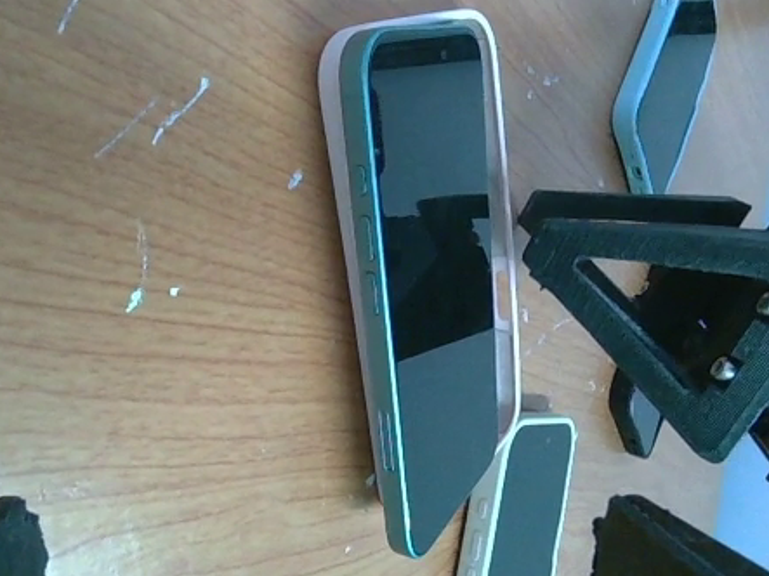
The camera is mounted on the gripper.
Q1. Is the phone at (x=408, y=87) higher or lower than the gripper's aim point in the wrist camera, and by what distance?
A) 0.046 m down
B) 0.046 m up
A1. B) 0.046 m up

Q2. How far must the arm move sideways so the gripper is aligned with the phone at (x=408, y=87)?
A) 0.023 m right
B) 0.023 m left
A2. A) 0.023 m right

Q3. Forward gap along the gripper's axis between gripper tips and the phone at (x=408, y=87)?
A) 0.105 m
B) 0.050 m
A3. A) 0.105 m

